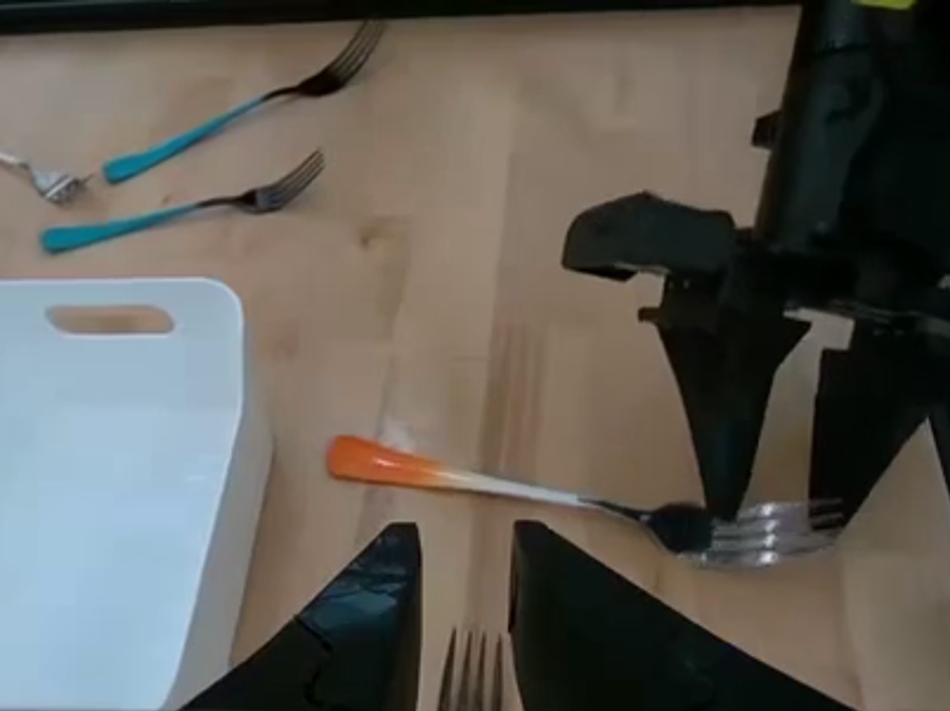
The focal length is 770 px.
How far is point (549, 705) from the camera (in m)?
0.085
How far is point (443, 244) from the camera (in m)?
0.411
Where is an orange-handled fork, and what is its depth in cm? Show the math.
Location: (781, 530)
Endpoints: (329, 473), (832, 541)
Size in the image = sqrt((832 - 329)^2 + (541 - 473)^2) = 508 px
Real size: about 20.2 cm
Distance from the camera = focal length * real size / size in the image = 770 * 20.2 / 508 = 30.6 cm
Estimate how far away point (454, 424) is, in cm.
34.8
